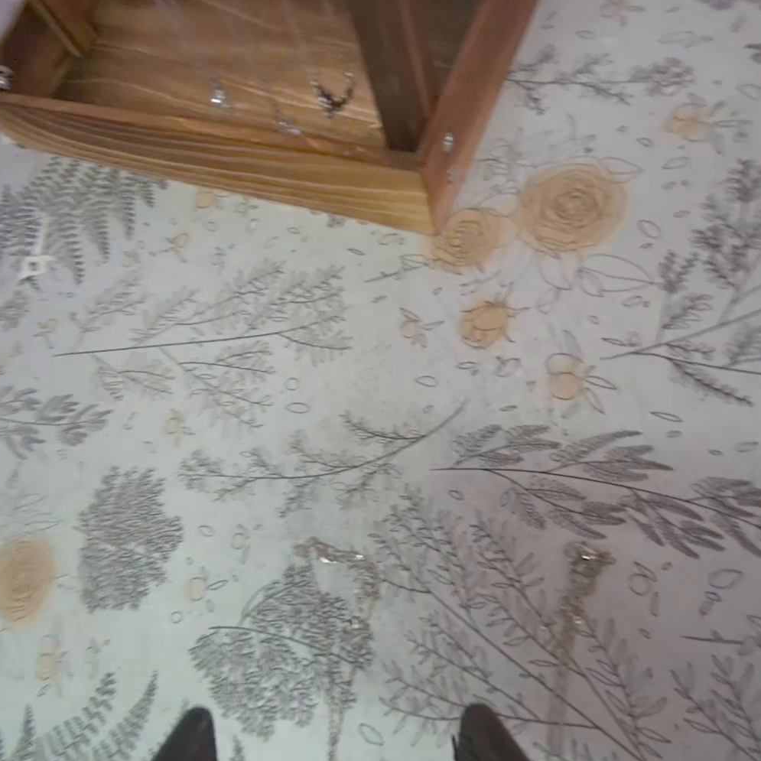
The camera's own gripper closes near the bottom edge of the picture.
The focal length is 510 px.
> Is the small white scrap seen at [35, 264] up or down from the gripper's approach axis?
You'd move up.
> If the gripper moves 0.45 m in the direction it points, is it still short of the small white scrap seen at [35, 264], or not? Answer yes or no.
no
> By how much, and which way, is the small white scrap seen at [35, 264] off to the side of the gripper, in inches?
From here, 6.5 in to the left.
